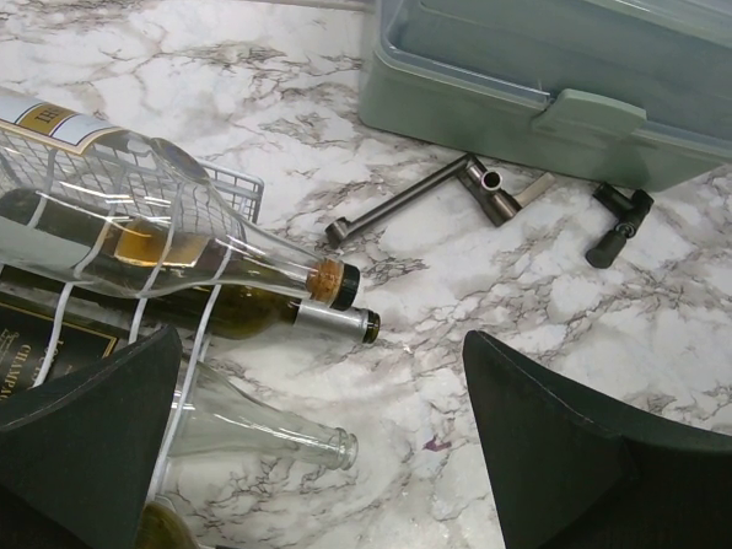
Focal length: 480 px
To approach the dark label at [10, 361] from its side facing away from the gripper, should you come in from the left or right, in the camera's view?
left
If a printer prints this photo starting from its top edge, which of the dark label at [10, 361] or the bottle at [28, 161] gets printed first?
the bottle
Would the wine rack at [242, 189] be cut away before the middle if you cropped the photo bit by bit from its right side?
no
